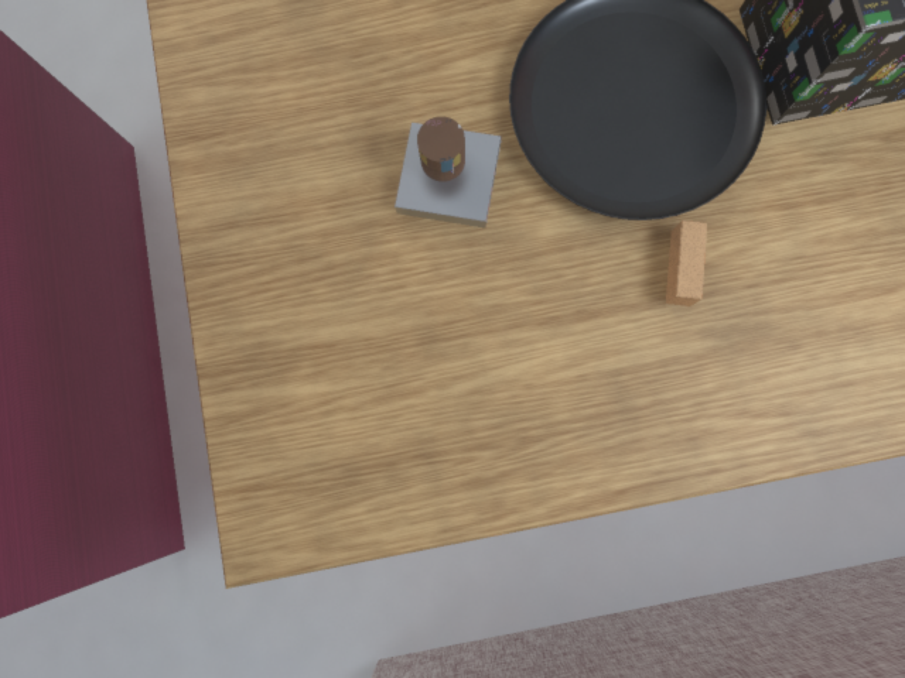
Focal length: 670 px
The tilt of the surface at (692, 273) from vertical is 90 deg.
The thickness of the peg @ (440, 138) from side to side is 3.5 cm.
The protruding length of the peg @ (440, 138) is 3.7 cm.
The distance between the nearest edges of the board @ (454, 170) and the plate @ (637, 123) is 1.1 cm.
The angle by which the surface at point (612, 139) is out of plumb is 90 deg.
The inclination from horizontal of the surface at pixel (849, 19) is 90 deg.
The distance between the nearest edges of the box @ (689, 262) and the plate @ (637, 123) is 0.7 cm.
